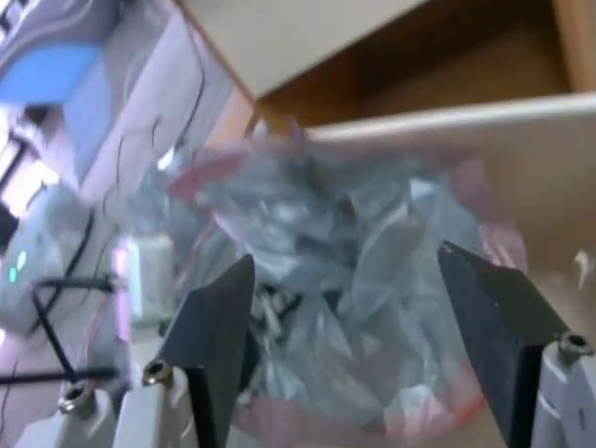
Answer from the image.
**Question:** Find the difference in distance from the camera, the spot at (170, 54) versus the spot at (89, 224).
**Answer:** 11.9 in

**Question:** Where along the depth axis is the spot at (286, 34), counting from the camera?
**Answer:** 19.4 in

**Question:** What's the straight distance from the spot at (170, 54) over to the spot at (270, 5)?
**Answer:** 70.8 in

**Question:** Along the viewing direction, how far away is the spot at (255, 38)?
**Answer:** 20.0 in

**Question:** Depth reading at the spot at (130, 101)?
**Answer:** 87.9 in

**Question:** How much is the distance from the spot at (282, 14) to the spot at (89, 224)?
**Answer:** 63.4 in

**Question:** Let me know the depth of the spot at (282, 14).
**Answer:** 18.6 in

